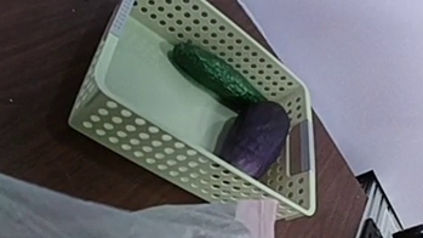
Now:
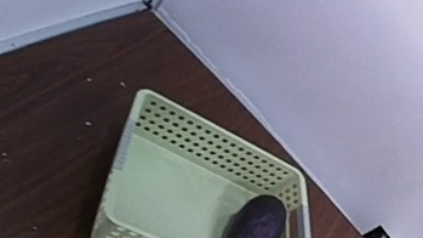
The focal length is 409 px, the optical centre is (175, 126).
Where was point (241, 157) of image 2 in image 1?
[245, 57]
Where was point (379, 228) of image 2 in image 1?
[371, 173]
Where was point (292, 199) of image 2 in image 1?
[295, 113]
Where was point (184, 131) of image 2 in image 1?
[187, 17]
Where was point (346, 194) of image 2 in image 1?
[340, 130]
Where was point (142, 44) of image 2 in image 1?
out of view
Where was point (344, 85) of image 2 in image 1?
[358, 12]
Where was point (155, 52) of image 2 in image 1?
out of view
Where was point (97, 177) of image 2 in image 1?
[88, 55]
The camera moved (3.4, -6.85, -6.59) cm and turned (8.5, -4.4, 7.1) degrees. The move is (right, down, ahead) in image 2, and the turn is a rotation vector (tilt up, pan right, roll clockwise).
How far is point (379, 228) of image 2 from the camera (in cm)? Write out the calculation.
Same point in image 1: (371, 173)
Lens distortion: too large to triangulate
Depth by eye ≈ 79.3 cm
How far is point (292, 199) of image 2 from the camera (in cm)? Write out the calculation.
Same point in image 1: (295, 113)
Lens distortion: too large to triangulate
Depth by eye ≈ 60.7 cm
